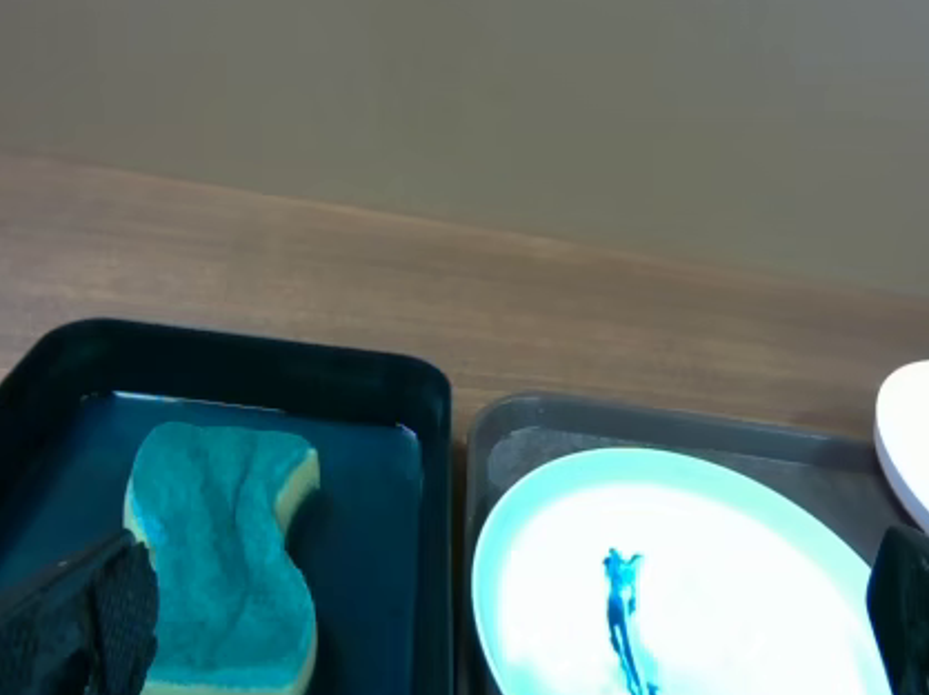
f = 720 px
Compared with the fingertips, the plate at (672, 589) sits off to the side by seventy-one millimetres to the right.
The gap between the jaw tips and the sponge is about two hundred eighteen millimetres.
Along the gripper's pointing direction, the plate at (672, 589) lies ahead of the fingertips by one hundred sixty millimetres.
